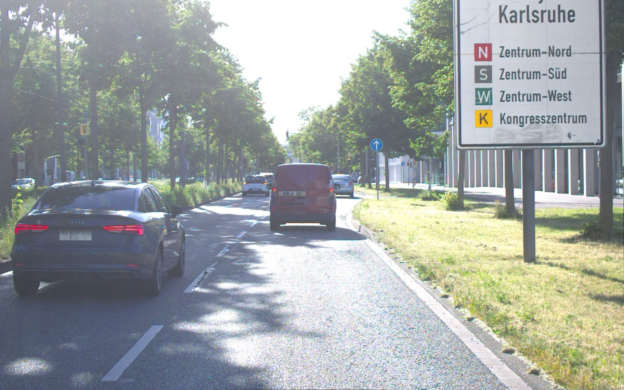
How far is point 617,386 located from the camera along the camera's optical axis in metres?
7.73

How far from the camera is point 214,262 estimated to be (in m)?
19.4

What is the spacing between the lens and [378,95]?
79299 millimetres

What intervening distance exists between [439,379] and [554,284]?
634cm

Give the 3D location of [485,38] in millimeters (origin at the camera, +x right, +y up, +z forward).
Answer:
(2778, 2392, 17597)

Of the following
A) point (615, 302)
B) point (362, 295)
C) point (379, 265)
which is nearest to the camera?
point (615, 302)

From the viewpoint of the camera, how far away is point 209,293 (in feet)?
47.6

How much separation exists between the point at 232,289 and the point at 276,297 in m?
1.12

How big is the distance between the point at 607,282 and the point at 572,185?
199 ft

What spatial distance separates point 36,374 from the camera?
8701 millimetres

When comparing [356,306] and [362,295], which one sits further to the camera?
[362,295]

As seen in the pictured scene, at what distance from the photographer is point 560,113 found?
57.8 ft

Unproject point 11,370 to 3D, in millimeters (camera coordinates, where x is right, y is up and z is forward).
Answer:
(-2383, -1424, 8886)

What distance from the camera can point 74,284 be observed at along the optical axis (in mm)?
12125

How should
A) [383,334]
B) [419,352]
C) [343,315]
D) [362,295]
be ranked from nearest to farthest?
[419,352]
[383,334]
[343,315]
[362,295]

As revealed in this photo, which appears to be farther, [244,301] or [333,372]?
[244,301]

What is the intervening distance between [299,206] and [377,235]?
3.11m

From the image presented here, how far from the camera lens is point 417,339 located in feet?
34.9

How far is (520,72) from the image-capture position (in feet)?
57.8

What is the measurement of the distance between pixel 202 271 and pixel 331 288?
10.7 ft

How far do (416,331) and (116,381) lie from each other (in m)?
3.68

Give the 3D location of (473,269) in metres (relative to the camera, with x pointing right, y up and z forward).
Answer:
(2.54, -1.20, 17.30)

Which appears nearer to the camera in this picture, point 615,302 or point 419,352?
point 419,352
